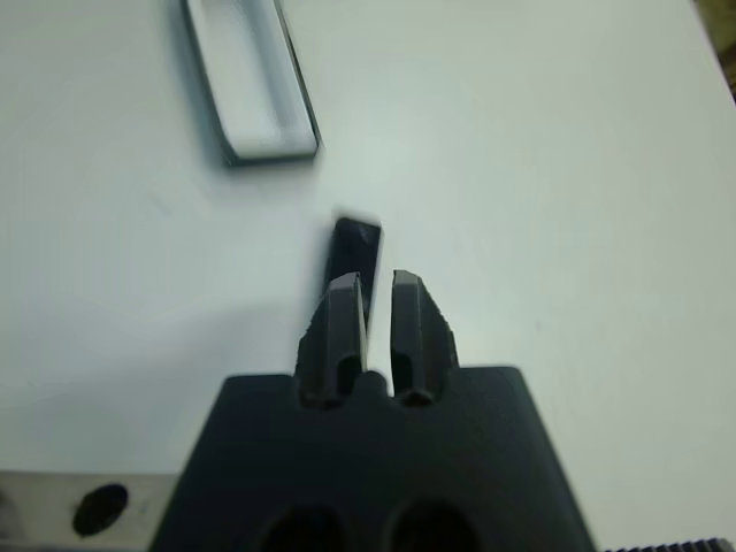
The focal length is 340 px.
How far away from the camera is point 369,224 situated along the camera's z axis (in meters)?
0.180

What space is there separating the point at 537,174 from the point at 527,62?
97 millimetres

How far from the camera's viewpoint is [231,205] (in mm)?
175

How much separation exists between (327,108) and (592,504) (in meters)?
0.301

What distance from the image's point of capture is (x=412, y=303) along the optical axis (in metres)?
0.093

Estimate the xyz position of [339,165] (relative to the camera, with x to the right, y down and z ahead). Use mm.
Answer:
(-24, -76, 200)

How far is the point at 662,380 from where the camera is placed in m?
0.264

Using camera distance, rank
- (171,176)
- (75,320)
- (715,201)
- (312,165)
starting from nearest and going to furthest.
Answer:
(75,320), (171,176), (312,165), (715,201)

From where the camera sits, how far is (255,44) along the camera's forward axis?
185mm

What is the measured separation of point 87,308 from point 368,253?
128 mm

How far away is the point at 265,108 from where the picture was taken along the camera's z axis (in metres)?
0.184

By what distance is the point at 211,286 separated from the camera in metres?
0.166

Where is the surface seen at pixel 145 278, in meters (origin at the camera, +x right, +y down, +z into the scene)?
(-0.108, -0.008, 0.156)

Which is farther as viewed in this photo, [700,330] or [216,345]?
[700,330]

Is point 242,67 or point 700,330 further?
point 700,330

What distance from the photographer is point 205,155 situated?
17.4cm

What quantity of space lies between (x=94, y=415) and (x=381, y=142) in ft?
0.662

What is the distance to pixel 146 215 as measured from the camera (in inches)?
6.31

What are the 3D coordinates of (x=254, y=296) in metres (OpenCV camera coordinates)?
(-0.063, 0.000, 0.172)

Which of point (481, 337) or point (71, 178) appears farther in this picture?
point (481, 337)

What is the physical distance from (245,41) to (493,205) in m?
0.177

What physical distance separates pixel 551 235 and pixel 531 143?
7.2cm

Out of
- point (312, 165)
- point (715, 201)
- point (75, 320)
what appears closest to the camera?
point (75, 320)
